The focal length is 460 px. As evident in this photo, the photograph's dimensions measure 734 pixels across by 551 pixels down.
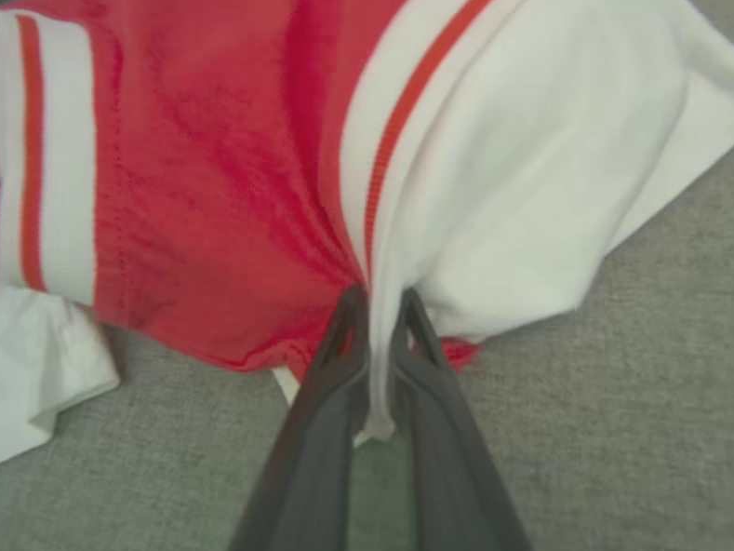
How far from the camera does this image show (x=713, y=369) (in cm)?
9.0

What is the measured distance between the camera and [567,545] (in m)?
0.08

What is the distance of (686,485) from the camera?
0.08m

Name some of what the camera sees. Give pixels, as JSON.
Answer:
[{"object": "garment", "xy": [218, 167]}]

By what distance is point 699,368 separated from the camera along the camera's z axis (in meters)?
0.09

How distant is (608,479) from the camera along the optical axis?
0.279ft

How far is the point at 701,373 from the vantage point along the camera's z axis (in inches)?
3.53

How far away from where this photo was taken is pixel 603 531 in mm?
81
